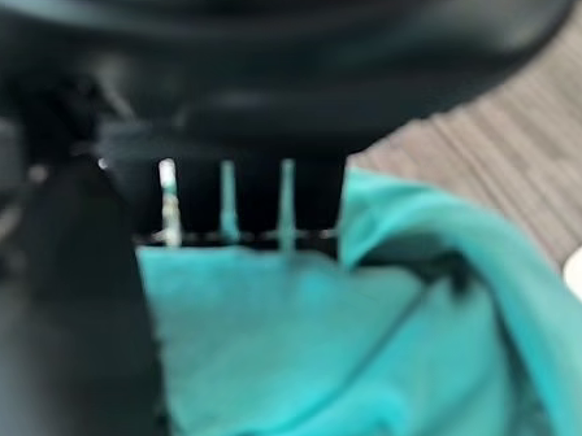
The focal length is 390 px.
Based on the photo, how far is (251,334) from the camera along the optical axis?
4.27 inches

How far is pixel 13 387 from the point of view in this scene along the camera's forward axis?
59 mm

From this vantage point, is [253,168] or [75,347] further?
[253,168]

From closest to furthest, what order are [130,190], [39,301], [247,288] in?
1. [39,301]
2. [130,190]
3. [247,288]

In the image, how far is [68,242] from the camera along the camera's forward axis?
0.211 ft

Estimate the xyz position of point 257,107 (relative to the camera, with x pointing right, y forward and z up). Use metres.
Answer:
(-0.006, 0.065, 0.018)

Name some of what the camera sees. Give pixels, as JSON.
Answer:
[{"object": "teal cloth", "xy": [398, 345]}]

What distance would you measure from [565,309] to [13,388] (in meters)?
0.152

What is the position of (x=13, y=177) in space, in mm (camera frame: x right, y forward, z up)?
(-44, 59, 7)

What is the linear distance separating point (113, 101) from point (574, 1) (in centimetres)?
7.0

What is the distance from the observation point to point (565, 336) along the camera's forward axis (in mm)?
133

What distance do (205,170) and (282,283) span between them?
4.1 cm

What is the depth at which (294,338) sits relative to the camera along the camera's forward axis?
110 millimetres

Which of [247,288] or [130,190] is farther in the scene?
[247,288]

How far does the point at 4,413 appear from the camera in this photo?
5.9cm

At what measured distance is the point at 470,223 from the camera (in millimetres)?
130

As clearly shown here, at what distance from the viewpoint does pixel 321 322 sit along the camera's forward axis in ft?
0.370
